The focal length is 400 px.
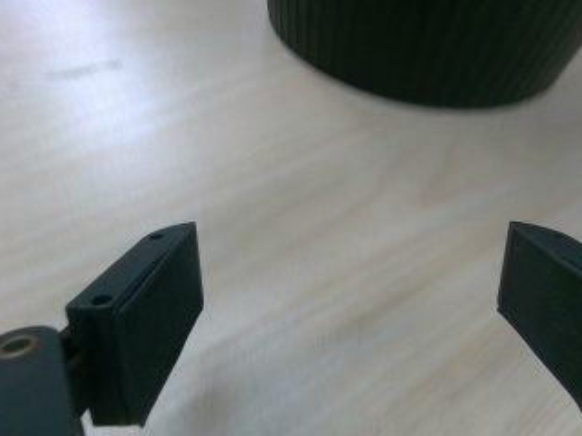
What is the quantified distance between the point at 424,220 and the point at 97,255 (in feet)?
0.442

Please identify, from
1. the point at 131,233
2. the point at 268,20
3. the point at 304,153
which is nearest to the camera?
the point at 131,233

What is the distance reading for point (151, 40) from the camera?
0.810 ft

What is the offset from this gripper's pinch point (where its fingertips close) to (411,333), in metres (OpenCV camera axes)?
(0.026, 0.034, 0.028)

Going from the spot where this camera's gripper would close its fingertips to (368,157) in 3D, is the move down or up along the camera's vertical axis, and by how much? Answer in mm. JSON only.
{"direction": "up", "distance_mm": 38}

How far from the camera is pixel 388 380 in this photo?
5.13 inches

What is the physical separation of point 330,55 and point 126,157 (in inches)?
4.87

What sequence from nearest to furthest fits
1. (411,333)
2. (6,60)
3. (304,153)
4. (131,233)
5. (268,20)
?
(411,333)
(131,233)
(304,153)
(6,60)
(268,20)

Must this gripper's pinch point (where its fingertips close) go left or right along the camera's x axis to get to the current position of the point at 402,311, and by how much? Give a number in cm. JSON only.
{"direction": "right", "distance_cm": 2.4}

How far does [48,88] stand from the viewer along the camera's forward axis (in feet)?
0.697

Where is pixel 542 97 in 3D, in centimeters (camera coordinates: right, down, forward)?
(16.3, -7.8, 24.1)

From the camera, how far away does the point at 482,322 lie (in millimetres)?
144

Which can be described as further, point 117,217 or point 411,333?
point 117,217

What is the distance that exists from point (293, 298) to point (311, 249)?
23mm

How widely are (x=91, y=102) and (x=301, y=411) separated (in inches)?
7.05

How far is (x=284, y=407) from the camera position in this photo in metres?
0.124

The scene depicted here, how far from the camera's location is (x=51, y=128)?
19.5 centimetres

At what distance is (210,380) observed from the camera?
12.8 cm

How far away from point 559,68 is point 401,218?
151 mm

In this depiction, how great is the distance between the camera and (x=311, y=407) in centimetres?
12.4

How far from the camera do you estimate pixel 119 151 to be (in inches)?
7.38

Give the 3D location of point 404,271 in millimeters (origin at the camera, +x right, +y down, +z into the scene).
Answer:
(46, 22, 156)

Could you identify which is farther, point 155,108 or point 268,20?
point 268,20

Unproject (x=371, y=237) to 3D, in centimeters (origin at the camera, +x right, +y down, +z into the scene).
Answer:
(3.5, 0.8, 16.6)

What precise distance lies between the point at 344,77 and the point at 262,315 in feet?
0.496

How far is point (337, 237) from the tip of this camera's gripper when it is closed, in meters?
0.052

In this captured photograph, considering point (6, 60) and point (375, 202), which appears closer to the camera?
point (375, 202)
